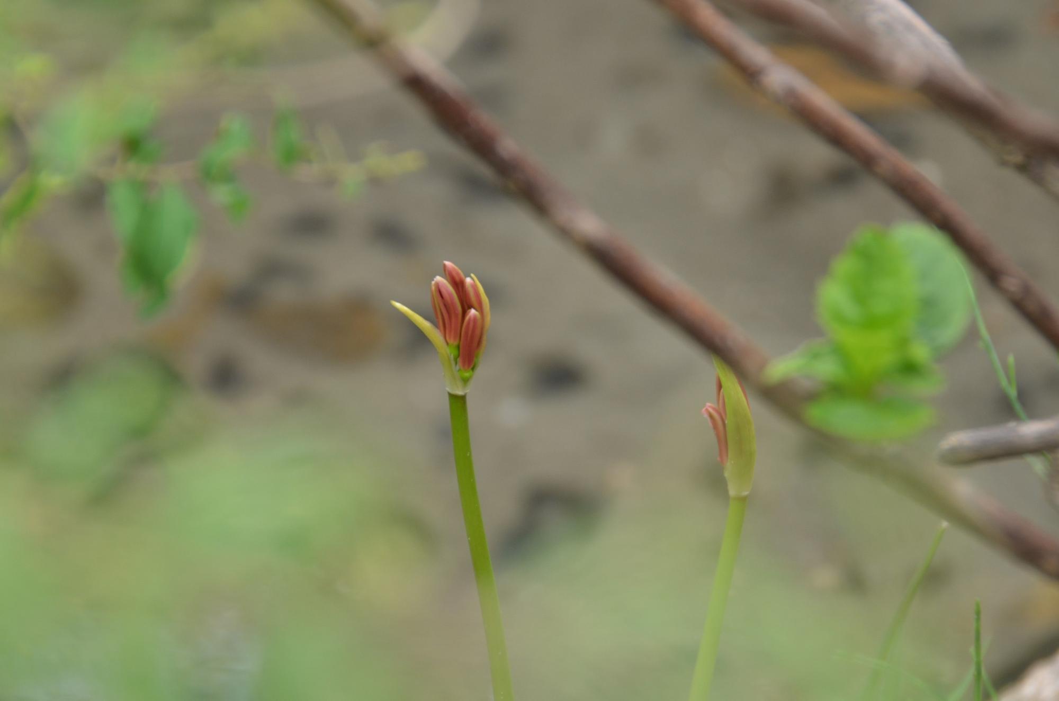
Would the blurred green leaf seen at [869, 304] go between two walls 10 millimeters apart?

no

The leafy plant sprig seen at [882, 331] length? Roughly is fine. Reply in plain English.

Tip to tip, the leafy plant sprig seen at [882, 331] measures about 68 millimeters.

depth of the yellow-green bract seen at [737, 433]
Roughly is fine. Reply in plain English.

The estimated depth of the yellow-green bract seen at [737, 433] from the camera is 327 millimeters.

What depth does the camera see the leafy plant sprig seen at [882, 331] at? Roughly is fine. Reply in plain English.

The camera's distance to the leafy plant sprig seen at [882, 331] comes out to 429 millimeters.

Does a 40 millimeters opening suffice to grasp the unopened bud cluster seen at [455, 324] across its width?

yes

